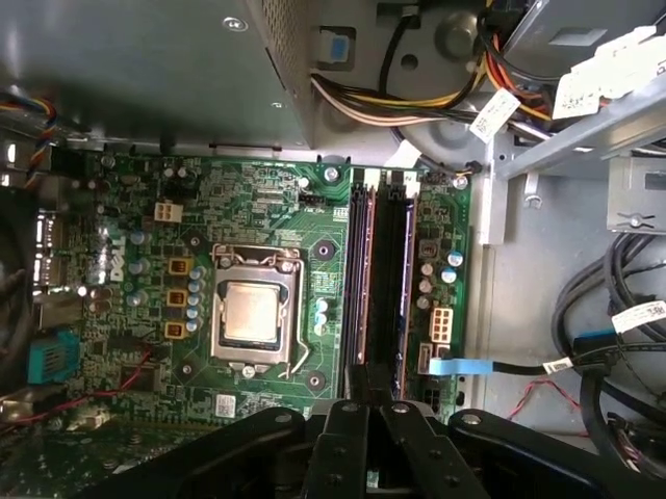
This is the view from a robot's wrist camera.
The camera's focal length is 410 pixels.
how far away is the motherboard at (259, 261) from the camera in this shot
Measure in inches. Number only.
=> 9.3
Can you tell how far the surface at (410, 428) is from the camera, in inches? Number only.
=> 4.2
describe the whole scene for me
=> The camera looks down into an open metal computer case with a green Dell motherboard inside. A bare processor sits in its socket beside upright memory sticks, and bundles of cables run along the top and right. Black gripper parts reach in from the bottom edge.
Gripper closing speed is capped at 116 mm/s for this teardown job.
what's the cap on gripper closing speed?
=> It's capped at 116 mm/s.
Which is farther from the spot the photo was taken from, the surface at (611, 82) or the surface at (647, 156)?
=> surface at (647, 156)
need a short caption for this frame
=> Wrist-camera view into an open desktop PC case with its internals exposed.
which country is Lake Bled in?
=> Slovenia
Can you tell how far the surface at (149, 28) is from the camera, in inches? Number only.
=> 4.4
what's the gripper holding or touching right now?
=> The black gripper is over the lower end of the memory slots, but I can't tell from this view whether it's gripping or touching anything.
